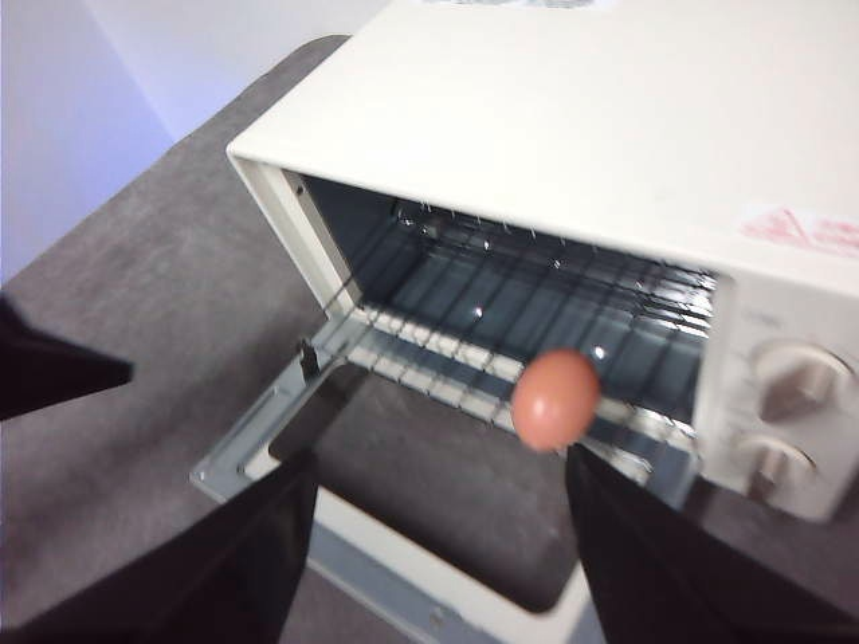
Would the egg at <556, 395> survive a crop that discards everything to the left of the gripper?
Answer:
Yes
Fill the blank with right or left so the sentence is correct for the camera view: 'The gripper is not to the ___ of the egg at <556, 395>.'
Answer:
Right
